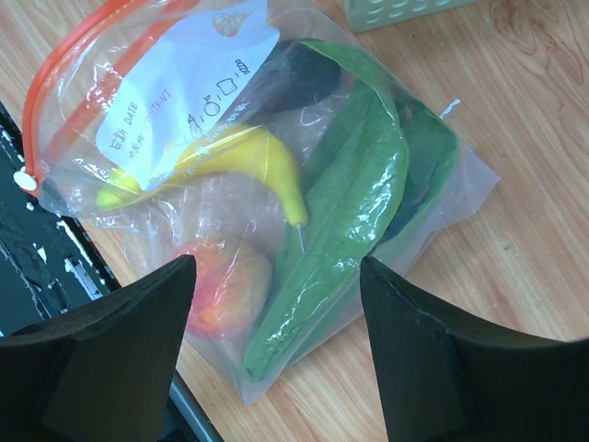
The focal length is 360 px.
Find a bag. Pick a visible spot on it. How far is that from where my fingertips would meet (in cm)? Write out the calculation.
Where the fingertips would meet: at (276, 266), depth: about 14.9 cm
Bag: at (232, 133), depth: about 20.6 cm
Forward = object depth - fingertip depth = 20.6 - 14.9 = 5.7 cm
Right of the fingertips: about -2.8 cm
Down from the fingertips: about -6.8 cm
Straight-line distance = sqrt(forward^2 + right^2 + down^2) = sqrt(5.7^2 + (-2.8)^2 + (-6.8)^2) = 9.3 cm
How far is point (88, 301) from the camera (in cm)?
31.5
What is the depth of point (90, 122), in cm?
18.7
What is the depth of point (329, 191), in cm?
23.2
